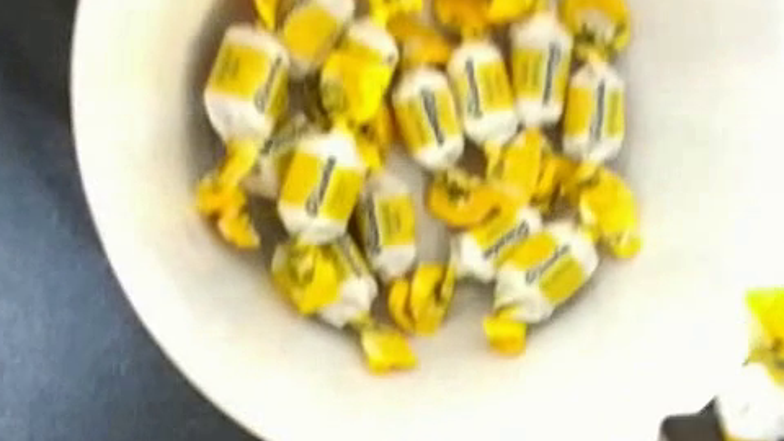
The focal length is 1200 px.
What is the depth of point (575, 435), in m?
0.282
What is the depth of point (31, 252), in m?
0.298
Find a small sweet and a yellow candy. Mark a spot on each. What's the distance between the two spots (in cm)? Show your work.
Small sweet: pixel (547, 263), depth ≈ 31.0 cm
Yellow candy: pixel (324, 173), depth ≈ 29.0 cm
Difference in the image plane ≈ 5.7 cm
Depth difference = 31.0 − 29.0 = 2.0 cm
Straight-line distance = √(difference in the image plane² + depth difference²) = √(5.7² + 2.0²) = 6.0 cm
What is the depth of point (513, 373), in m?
0.309
